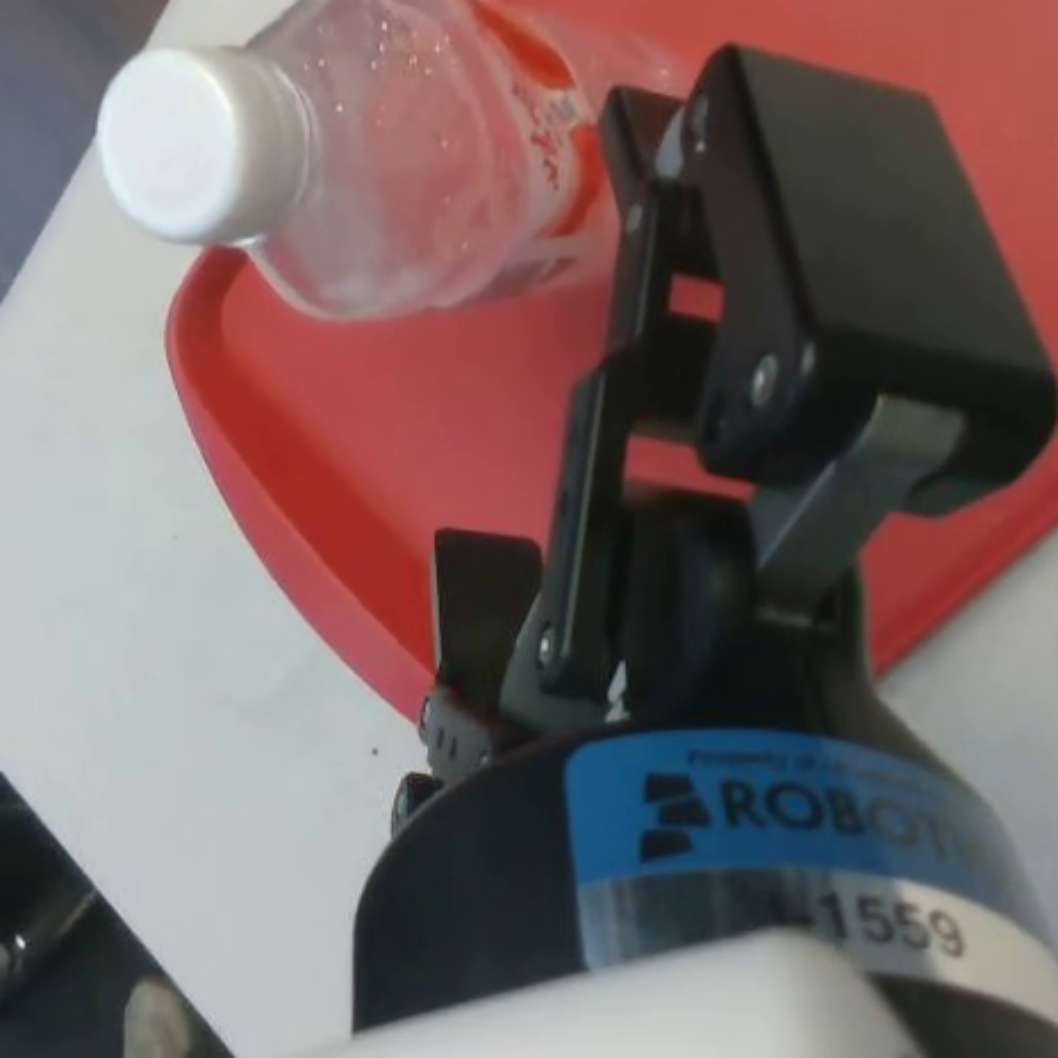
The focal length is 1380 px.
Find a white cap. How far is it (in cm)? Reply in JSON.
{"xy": [203, 137], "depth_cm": 22.6}
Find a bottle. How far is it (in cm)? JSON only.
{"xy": [394, 146], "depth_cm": 25.5}
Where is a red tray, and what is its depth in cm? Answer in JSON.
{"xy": [349, 442], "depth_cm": 49.8}
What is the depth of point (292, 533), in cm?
48.6
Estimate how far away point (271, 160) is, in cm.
22.9
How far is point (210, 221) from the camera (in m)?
0.230
